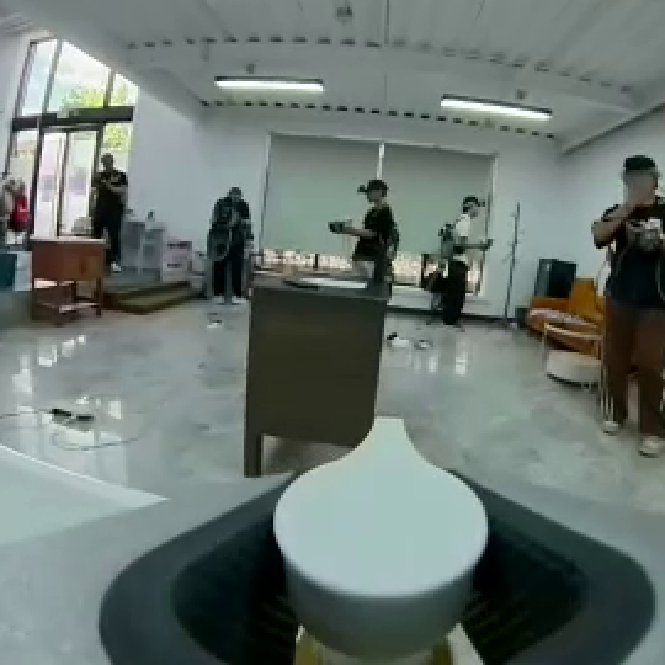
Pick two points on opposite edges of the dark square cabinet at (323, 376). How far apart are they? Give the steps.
True size ~ 47.4 cm
Opposite edges: (244, 370), (377, 381)
Size in pixels = sqrt((377 - 244)**2 + (381 - 370)**2) = 133 px
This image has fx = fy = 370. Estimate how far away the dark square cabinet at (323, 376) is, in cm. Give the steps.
Depth = focal length * true size / size in pixels = 370 * 47.4 / 133 = 131.9 cm
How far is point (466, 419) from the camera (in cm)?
205.9
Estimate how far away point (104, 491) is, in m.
0.401
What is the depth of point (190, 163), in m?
4.656
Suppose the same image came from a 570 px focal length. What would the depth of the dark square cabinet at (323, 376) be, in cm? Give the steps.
Depth = focal length * true size / size in pixels = 570 * 47.4 / 133 = 203.1 cm
